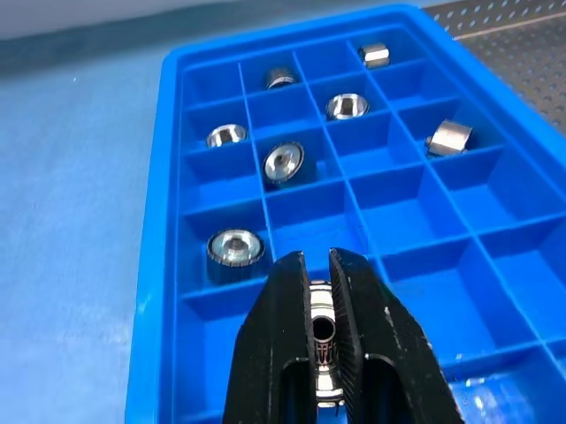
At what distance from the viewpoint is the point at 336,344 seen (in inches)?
3.32

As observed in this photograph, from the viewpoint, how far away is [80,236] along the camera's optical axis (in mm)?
277

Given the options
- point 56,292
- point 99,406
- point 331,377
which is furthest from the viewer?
point 56,292

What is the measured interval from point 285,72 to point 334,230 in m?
0.17

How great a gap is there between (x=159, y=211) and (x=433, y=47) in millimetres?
246

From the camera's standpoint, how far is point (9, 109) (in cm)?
41.3

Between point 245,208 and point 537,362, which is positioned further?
point 245,208

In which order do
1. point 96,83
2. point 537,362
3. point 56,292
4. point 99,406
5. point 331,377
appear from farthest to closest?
point 96,83 > point 56,292 > point 99,406 > point 537,362 > point 331,377

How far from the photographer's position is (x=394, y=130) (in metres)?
0.25

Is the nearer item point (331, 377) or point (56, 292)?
point (331, 377)

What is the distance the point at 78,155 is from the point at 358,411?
1.208ft

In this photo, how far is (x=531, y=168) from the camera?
19.8cm

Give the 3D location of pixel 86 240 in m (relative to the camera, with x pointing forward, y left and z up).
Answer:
(0.273, 0.157, -0.019)

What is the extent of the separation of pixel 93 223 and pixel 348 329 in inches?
10.80

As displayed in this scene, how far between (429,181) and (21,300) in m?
0.29

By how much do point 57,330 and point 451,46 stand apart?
1.148 feet

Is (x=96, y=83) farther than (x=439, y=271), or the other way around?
(x=96, y=83)

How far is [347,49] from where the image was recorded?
33.3cm

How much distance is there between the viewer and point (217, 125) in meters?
0.30

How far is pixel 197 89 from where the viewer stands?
0.33 m

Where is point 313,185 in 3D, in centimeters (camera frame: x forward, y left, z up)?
(21.8, -1.8, 1.9)

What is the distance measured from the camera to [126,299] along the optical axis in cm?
23.8

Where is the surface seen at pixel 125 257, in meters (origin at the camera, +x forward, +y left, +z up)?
(0.260, 0.120, -0.031)
